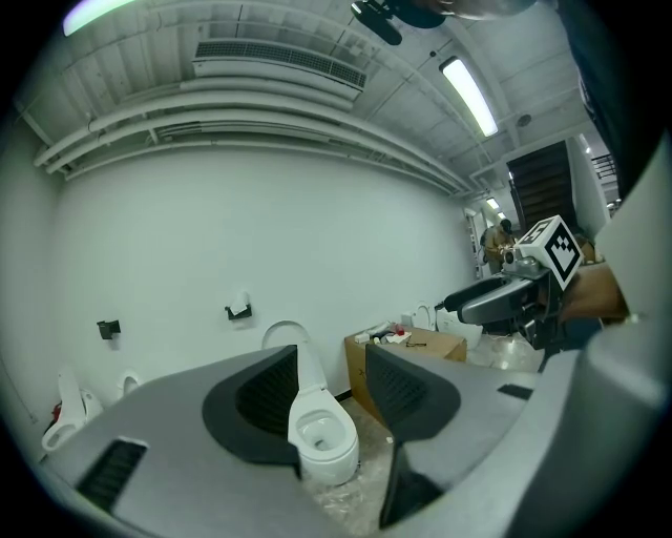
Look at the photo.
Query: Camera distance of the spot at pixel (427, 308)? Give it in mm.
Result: The depth is 1655mm.
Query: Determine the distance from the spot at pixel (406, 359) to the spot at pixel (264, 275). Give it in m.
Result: Approximately 1.243m.
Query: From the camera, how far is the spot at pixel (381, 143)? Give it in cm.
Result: I'd estimate 146.9cm.
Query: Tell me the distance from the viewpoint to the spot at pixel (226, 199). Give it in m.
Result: It's about 1.072m away.
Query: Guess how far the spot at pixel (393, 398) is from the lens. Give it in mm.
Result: Around 65mm.
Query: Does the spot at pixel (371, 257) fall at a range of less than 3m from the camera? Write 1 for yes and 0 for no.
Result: 1
